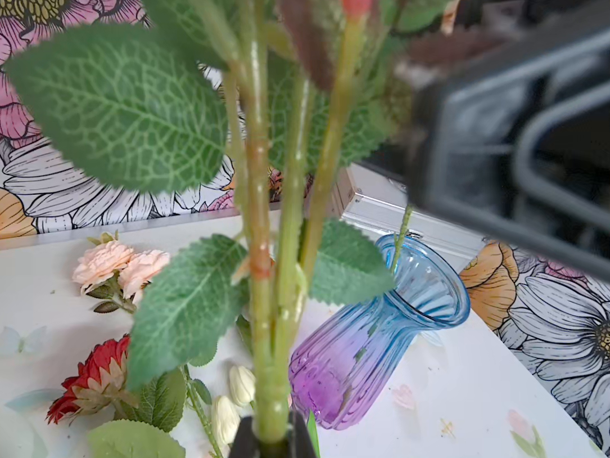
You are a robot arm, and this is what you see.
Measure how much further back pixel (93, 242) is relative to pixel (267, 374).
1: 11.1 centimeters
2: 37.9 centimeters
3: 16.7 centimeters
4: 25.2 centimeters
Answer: 2
